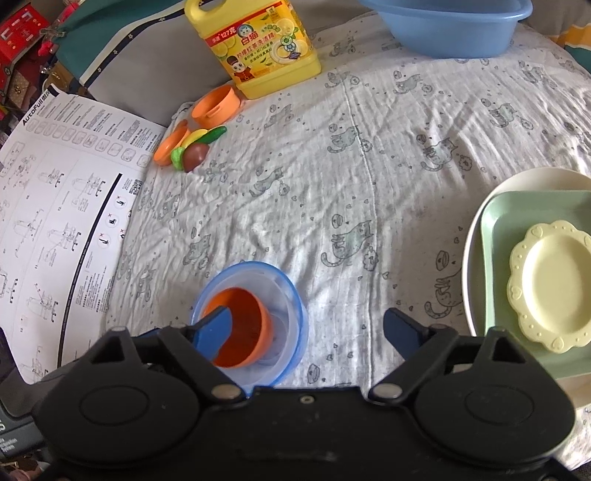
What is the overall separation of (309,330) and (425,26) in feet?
1.230

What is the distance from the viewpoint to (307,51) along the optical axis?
0.355m

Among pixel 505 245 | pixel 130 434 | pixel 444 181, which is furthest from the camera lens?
pixel 444 181

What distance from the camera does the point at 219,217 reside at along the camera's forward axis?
0.323 meters

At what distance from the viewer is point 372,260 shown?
220mm

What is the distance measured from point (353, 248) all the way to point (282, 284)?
0.235 feet

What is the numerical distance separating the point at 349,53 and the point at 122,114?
2.077 feet

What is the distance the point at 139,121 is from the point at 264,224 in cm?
62.5

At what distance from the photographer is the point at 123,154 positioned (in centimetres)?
54.9

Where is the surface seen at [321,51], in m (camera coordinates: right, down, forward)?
(0.028, -0.340, 0.399)

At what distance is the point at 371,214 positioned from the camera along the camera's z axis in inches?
9.47

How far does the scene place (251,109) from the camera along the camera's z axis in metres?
0.407

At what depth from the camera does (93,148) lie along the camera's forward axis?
50.2cm

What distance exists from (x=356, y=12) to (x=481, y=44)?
267mm

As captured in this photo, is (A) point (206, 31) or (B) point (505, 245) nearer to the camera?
(B) point (505, 245)

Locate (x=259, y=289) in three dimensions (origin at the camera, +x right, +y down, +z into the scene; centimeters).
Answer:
(-3.4, 3.3, 19.8)

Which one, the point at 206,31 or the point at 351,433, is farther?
the point at 206,31

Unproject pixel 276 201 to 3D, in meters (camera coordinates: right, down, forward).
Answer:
(-0.032, -0.046, 0.295)

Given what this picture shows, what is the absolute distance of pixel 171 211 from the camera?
1.271ft

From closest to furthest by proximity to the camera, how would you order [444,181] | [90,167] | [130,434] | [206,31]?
1. [130,434]
2. [444,181]
3. [206,31]
4. [90,167]

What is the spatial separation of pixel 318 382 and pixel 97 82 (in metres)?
0.881

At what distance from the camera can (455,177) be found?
0.718 feet

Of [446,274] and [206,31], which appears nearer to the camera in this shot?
[446,274]
